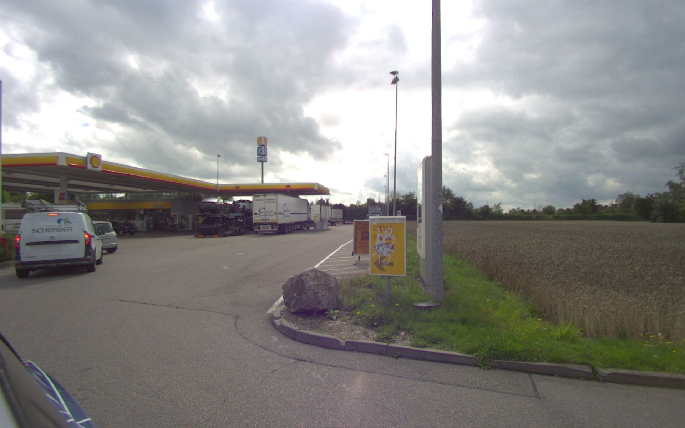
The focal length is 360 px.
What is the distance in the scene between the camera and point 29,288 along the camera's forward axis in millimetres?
8185

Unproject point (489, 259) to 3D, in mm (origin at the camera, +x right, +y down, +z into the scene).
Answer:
(4040, 1195, 9437)

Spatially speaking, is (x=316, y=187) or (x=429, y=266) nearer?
(x=429, y=266)

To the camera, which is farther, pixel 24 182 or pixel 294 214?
pixel 294 214

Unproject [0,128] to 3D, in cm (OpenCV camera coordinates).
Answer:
(-1355, -328, 1434)

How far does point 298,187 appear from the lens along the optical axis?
43.1m

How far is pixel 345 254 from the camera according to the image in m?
15.6

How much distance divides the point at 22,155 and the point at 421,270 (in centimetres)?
2796

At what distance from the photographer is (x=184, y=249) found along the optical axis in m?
19.4

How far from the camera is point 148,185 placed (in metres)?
35.9

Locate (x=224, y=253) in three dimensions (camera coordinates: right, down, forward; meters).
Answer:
(-5.10, 1.81, 16.18)

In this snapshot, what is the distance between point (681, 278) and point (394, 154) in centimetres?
2213

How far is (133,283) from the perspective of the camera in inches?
344

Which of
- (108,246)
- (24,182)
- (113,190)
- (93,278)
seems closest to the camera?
(93,278)

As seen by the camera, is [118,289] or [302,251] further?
[302,251]

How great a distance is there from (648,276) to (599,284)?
1.27 m

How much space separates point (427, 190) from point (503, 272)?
3.26m

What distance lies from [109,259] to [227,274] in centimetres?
822

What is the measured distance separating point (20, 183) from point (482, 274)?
40.1m

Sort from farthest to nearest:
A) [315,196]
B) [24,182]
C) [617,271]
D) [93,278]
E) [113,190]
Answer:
[315,196], [113,190], [24,182], [93,278], [617,271]

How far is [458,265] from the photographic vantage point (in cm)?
959

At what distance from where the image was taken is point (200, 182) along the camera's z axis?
132 feet

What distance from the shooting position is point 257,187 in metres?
43.8
